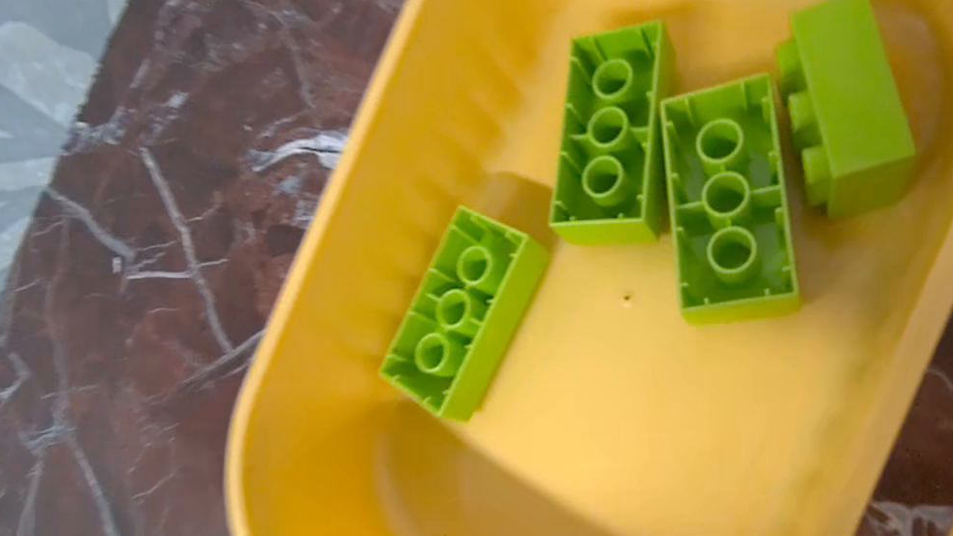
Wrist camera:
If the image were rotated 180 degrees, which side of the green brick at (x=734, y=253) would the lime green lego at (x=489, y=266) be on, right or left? right
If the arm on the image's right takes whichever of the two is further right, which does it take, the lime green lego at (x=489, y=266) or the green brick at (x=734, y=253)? the green brick
